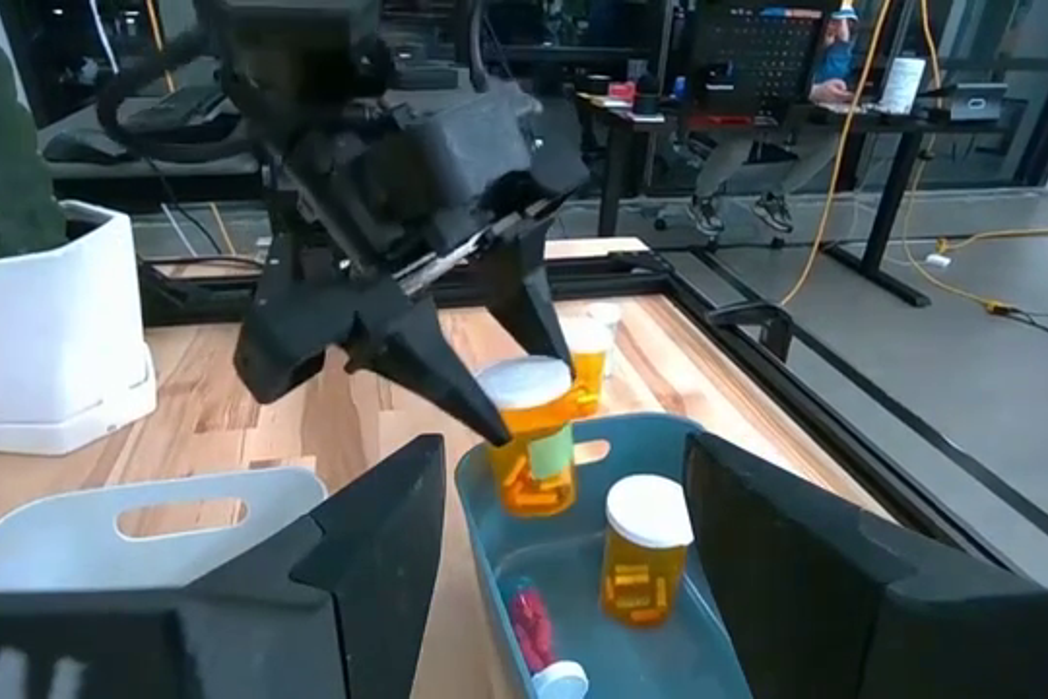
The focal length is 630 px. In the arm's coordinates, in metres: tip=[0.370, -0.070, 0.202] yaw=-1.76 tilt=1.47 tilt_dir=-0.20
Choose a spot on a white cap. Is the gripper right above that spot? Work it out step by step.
White cap: pixel (645, 505)
Going straight down, the gripper lands: below the image
Gap right in the image ~ 0.059 m
Gap up in the image ~ 0.152 m
Image right, in the arm's axes = (cos(yaw), sin(yaw)) = (cos(-1.76), sin(-1.76)) = (-0.188, -0.982)
Image up, in the arm's axes = (-sin(yaw), cos(yaw)) = (0.982, -0.188)
Move = gap right * image right + gap up * image up = 0.059 * (-0.188, -0.982) + 0.152 * (0.982, -0.188) = (0.138, -0.087) m
New position = tip + move = (0.370, -0.070) + (0.138, -0.087) = (0.508, -0.157) m
Length of the move = sqrt(0.138**2 + (-0.087)**2) = 0.163 m
Lined up (within 0.02 m)? 0.163 >= 0.02, so no
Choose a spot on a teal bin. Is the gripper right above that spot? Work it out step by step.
Teal bin: pixel (670, 661)
Going straight down, the gripper lands: below the image
Gap right in the image ~ 0.074 m
Gap up in the image ~ 0.119 m
Image right, in the arm's axes = (cos(yaw), sin(yaw)) = (cos(-1.76), sin(-1.76)) = (-0.188, -0.982)
Image up, in the arm's axes = (-sin(yaw), cos(yaw)) = (0.982, -0.188)
Move = gap right * image right + gap up * image up = 0.074 * (-0.188, -0.982) + 0.119 * (0.982, -0.188) = (0.103, -0.095) m
New position = tip + move = (0.370, -0.070) + (0.103, -0.095) = (0.473, -0.165) m
Length of the move = sqrt(0.103**2 + (-0.095)**2) = 0.140 m
Lined up (within 0.02 m)? 0.140 >= 0.02, so no
